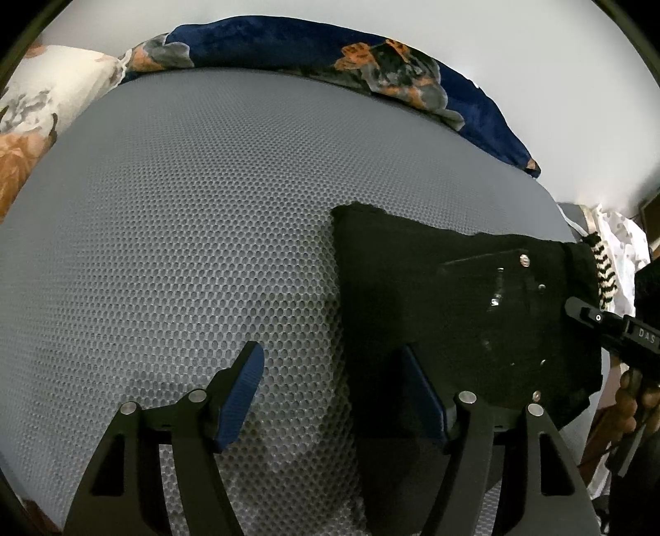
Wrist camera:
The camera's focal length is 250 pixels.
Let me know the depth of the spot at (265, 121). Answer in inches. 9.9 inches
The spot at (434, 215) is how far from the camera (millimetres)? 264 millimetres
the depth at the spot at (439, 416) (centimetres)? 6.8 centimetres
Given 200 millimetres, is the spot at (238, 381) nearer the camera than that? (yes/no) yes
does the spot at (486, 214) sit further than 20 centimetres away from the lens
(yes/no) yes
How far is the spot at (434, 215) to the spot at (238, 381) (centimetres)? 25.8 centimetres
